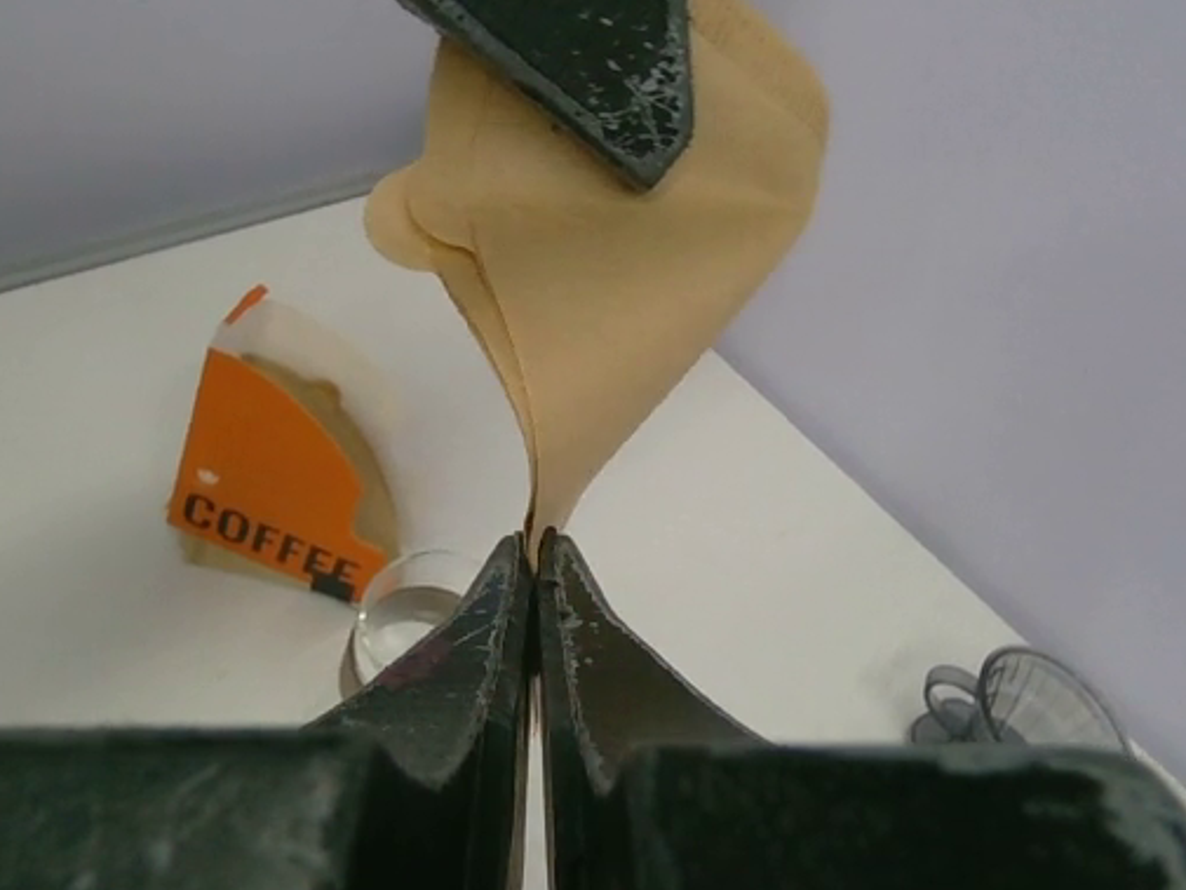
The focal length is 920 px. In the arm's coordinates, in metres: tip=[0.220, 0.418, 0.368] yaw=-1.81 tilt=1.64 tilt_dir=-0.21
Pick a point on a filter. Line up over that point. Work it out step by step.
Filter: pixel (609, 259)
Going straight down, the gripper lands at: (538, 555)
Error right in the image ~ -0.003 m
Error up in the image ~ 0.029 m
Image right, in the arm's axes = (cos(yaw), sin(yaw)) = (cos(-1.81), sin(-1.81)) = (-0.237, -0.972)
Image up, in the arm's axes = (-sin(yaw), cos(yaw)) = (0.972, -0.237)
Move = error right * image right + error up * image up = -0.003 * (-0.237, -0.972) + 0.029 * (0.972, -0.237) = (0.029, -0.004) m
Goal = tip + move = (0.220, 0.418) + (0.029, -0.004) = (0.249, 0.414) m
Distance to move = sqrt(0.029**2 + (-0.004)**2) = 0.029 m
Lined up before moving (within 0.02 m)? 0.029 >= 0.02, so no
